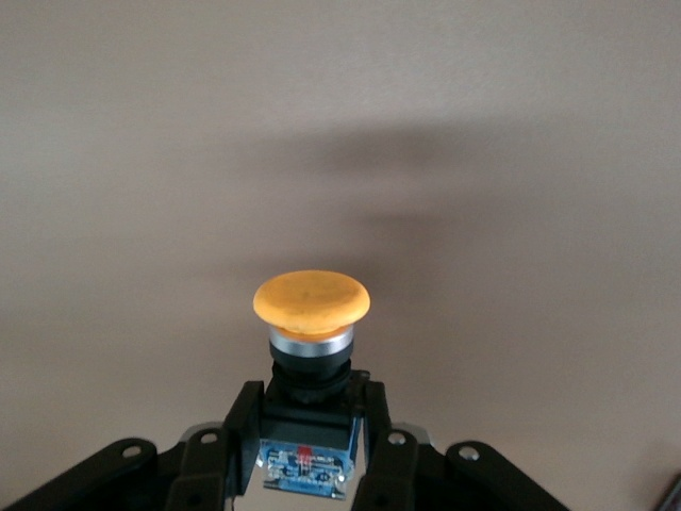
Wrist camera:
Query: How far back from the lens is the spot at pixel (78, 359)? [cm]
Result: 38.6 centimetres
Query: How far back from the lens is the spot at pixel (44, 232)? [cm]
Result: 34.6 centimetres
Query: How far back from the lens is the spot at pixel (198, 50)? [cm]
Result: 28.8 centimetres
Query: How far back from the lens is the spot at pixel (618, 66)? [cm]
Result: 26.6 centimetres
Query: How far back from the lens is the spot at pixel (237, 227)? [cm]
Result: 32.7 centimetres
Query: How far back from the lens is the spot at pixel (376, 368)? [cm]
Result: 35.5 centimetres
Query: From this vantage point, how far off is the spot at pixel (35, 56)? [cm]
Result: 30.0 centimetres
Query: how far is the spot at pixel (44, 232) from the spot at pixel (78, 359) in real life
[cm]
Result: 12.4 centimetres
